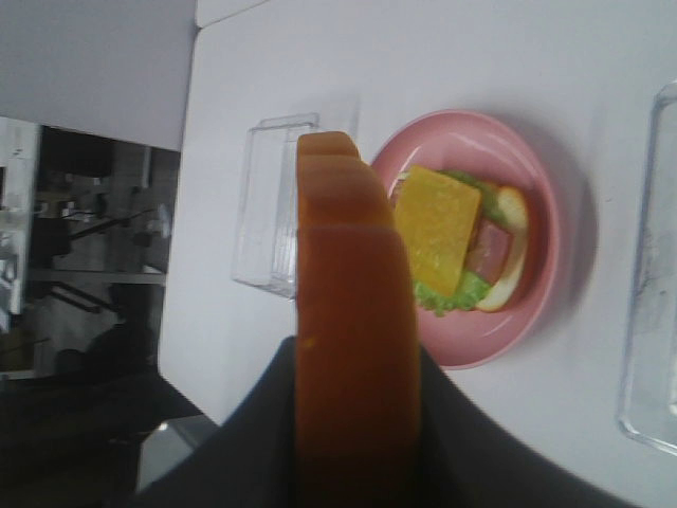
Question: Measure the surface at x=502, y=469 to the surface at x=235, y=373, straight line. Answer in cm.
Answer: It's about 67 centimeters.

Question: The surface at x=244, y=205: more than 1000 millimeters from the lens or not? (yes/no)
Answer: No.

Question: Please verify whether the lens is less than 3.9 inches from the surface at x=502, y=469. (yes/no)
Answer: Yes.

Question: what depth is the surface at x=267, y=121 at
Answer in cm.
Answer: The surface at x=267, y=121 sits about 64 centimeters away.

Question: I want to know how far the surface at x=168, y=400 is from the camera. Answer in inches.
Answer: About 77 inches from the camera.

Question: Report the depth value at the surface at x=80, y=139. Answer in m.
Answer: Depth: 2.87 meters.

